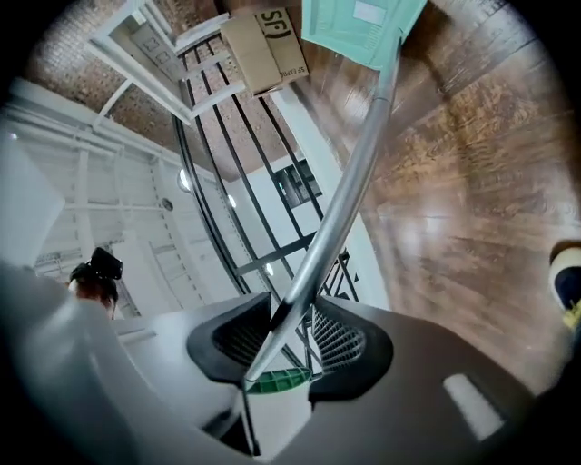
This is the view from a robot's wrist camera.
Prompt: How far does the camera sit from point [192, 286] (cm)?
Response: About 263.4 centimeters.

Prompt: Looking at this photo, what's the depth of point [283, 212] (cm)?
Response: About 604.0 centimeters.

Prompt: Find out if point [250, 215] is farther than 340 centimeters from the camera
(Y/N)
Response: Y.

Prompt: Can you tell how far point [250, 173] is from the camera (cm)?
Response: About 590.1 centimeters.

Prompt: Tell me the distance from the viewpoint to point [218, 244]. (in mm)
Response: About 902 millimeters.

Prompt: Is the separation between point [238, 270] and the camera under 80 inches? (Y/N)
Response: Y.

